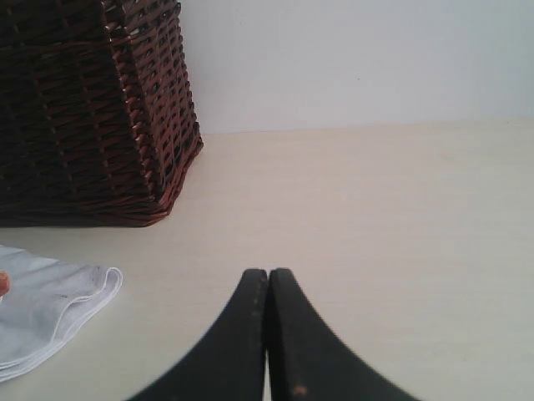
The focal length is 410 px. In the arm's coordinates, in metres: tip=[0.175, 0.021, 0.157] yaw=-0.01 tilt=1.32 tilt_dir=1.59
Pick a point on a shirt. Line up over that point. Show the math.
Shirt: pixel (50, 301)
Where the gripper would land: below the picture
Offset right in the picture ≈ -0.204 m
Offset up in the picture ≈ 0.159 m
Picture right, in the arm's axes = (cos(yaw), sin(yaw)) = (cos(-0.01), sin(-0.01)) = (1.000, -0.010)
Picture up, in the arm's axes = (-sin(yaw), cos(yaw)) = (0.010, 1.000)
Move = offset right * picture right + offset up * picture up = -0.204 * (1.000, -0.010) + 0.159 * (0.010, 1.000) = (-0.202, 0.161) m
Target = tip + move = (0.175, 0.021) + (-0.202, 0.161) = (-0.027, 0.182) m
Distance to move = sqrt((-0.202)^2 + 0.161^2) = 0.258 m
Lined up before the move (within 0.02 m)? 0.258 >= 0.02, so no
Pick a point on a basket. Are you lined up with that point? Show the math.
Basket: pixel (83, 109)
Where the gripper would land: below the picture
Offset right in the picture ≈ -0.188 m
Offset up in the picture ≈ 0.304 m
Picture right, in the arm's axes = (cos(yaw), sin(yaw)) = (cos(-0.01), sin(-0.01)) = (1.000, -0.010)
Picture up, in the arm's axes = (-sin(yaw), cos(yaw)) = (0.010, 1.000)
Move = offset right * picture right + offset up * picture up = -0.188 * (1.000, -0.010) + 0.304 * (0.010, 1.000) = (-0.185, 0.306) m
Target = tip + move = (0.175, 0.021) + (-0.185, 0.306) = (-0.010, 0.327) m
Distance to move = sqrt((-0.185)^2 + 0.306^2) = 0.358 m
Lined up (within 0.02 m)? 0.358 >= 0.02, so no
